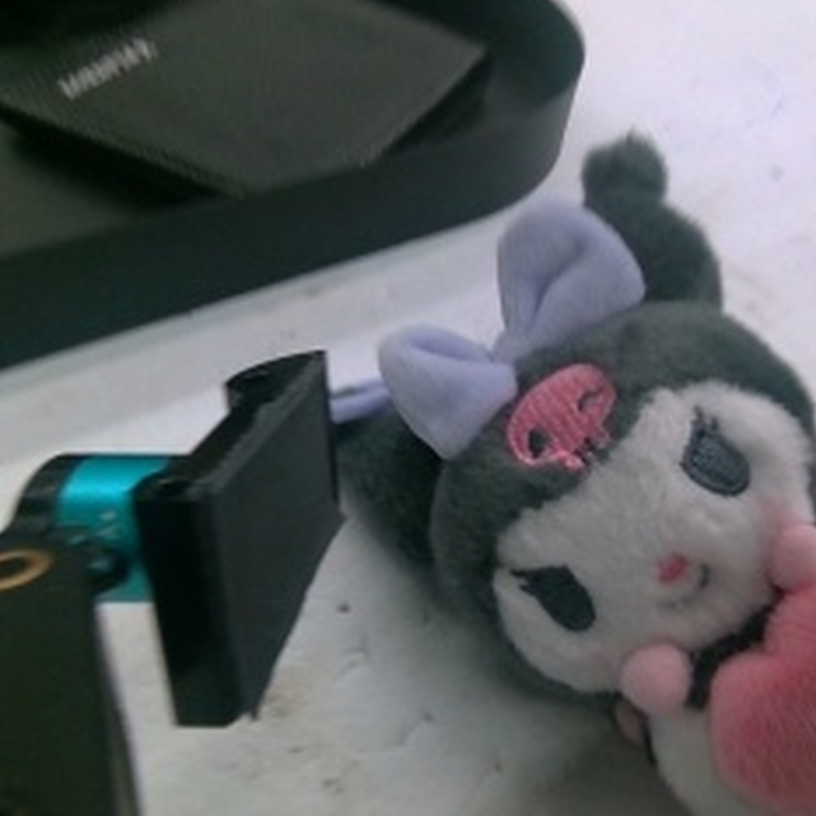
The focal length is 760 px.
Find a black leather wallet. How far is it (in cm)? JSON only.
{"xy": [267, 85], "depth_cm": 22.3}
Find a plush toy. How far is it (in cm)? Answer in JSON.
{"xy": [583, 464], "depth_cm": 11.3}
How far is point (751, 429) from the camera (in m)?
0.113
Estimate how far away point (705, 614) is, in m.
0.109
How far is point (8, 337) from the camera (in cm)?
15.7
